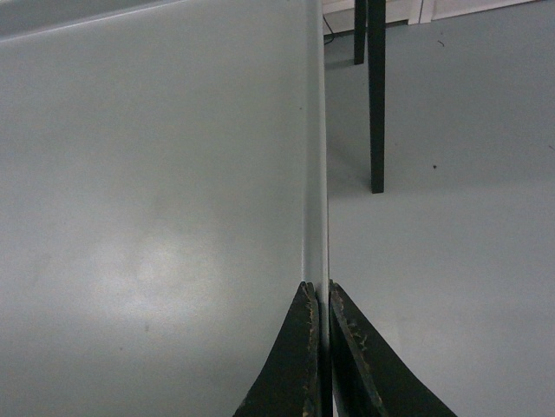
farther object (pixel (86, 202) | pixel (94, 315)):
pixel (86, 202)
distance pixel (115, 311) to pixel (119, 115):
9.1cm
pixel (35, 210) distance from lens:
14.9cm
depth reading for pixel (438, 311):
90.8cm
depth margin pixel (115, 311) over pixel (330, 386):
3.1cm
lens-to-pixel (119, 115) distance:
16.1cm
